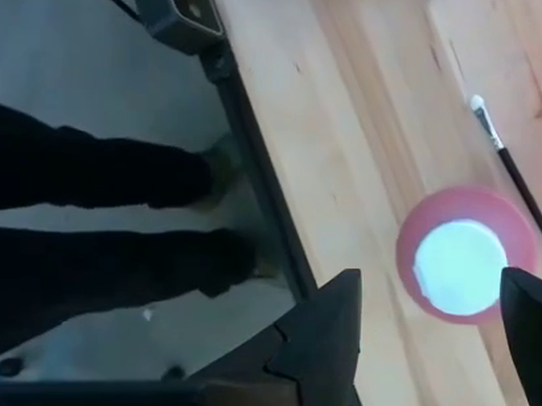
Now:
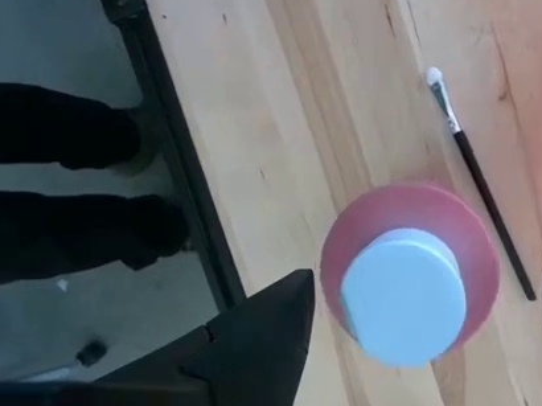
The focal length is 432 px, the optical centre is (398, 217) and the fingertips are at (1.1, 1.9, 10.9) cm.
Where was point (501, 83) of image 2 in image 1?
[537, 104]
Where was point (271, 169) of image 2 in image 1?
[341, 193]
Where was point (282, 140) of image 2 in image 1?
[348, 166]
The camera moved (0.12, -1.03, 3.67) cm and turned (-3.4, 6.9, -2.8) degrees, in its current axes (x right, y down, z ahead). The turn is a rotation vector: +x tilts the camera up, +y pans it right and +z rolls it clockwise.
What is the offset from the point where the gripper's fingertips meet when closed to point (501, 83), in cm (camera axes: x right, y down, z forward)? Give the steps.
In image 1: (537, 104)
Lens distortion: small
With the camera's turn undone = (537, 104) rotated by (3.4, -6.9, 2.8) degrees = (489, 86)
Disparity in x = 489 - 501 = -12 px
Pixels from centre = 489 - 398 = 91 px
Depth = (focal length * move right - pixels from centre * move ahead) / disparity = (432 * 0.12 - 91 * 3.67) / (-12) = (51.84 - 333.97) / (-12) = -282.13 / (-12) = 23.5 cm
Right of the camera = (x - centre x) * depth / focal length = (501 - 398) * 23.5 / 432 = 5.6 cm
Down from the camera = (y - centre y) * depth / focal length = (83 - 217) * 23.5 / 432 = -7.3 cm
Offset = (right, down, depth) - fingertips = (5.6, -7.3, 23.5) - (1.1, 1.9, 10.9) = (4.5, -9.2, 12.6) cm
Between the fingers? no
